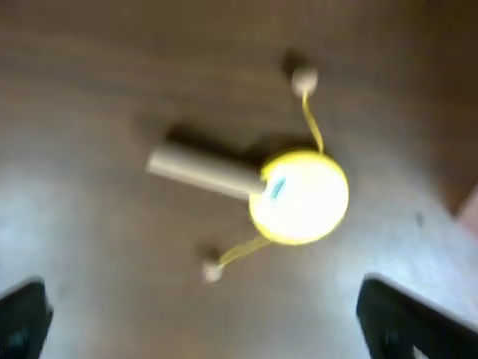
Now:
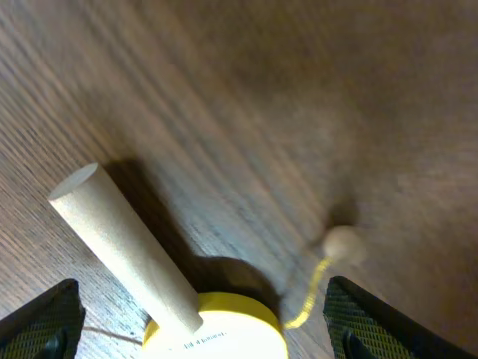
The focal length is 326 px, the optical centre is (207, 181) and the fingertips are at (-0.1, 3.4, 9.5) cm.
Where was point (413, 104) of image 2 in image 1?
out of view
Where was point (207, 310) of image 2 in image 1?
[265, 173]
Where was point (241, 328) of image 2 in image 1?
[293, 168]
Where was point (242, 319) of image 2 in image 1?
[290, 163]
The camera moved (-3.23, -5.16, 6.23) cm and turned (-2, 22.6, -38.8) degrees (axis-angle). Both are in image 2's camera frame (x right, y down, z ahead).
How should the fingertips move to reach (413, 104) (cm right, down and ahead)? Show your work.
Match in image 1: out of view, so can't triangulate
Estimated depth ~ 8.9 cm
Right of the camera = (x - centre x) * depth / focal length = (413 - 207) * 8.9 / 326 = 5.6 cm
Down from the camera = (y - centre y) * depth / focal length = (104 - 181) * 8.9 / 326 = -2.1 cm
From the fingertips = (right, down, depth) - fingertips = (5.6, -2.1, 8.9) - (-0.1, 3.4, 9.5) = (5.7, -5.5, -0.6) cm
Would closing now pinch that exact spot? no
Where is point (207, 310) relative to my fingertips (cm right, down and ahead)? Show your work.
Match in image 1: (265, 173)
Lens distortion: small
Without the rotation = (265, 173) rotated by (2, -22.6, 38.8) degrees = (140, 158)
Disparity in y = 158 - 310 = -152 px
Pixels from centre = 158 - 181 = -23 px
Depth = (focal length * move down - pixels from centre * move ahead) / disparity = (326 * (-5.16) - (-23) * 6.23) / (-152) = (-1682.16 - (-143.29)) / (-152) = -1538.87 / (-152) = 10.1 cm
Right of the camera = (x - centre x) * depth / focal length = (207 - 207) * 10.1 / 326 = 0.0 cm
Down from the camera = (y - centre y) * depth / focal length = (310 - 181) * 10.1 / 326 = 4.0 cm
From the fingertips = (right, down, depth) - fingertips = (0.0, 4.0, 10.1) - (-0.1, 3.4, 9.5) = (0.1, 0.6, 0.6) cm
Would closing now pinch that exact spot? yes
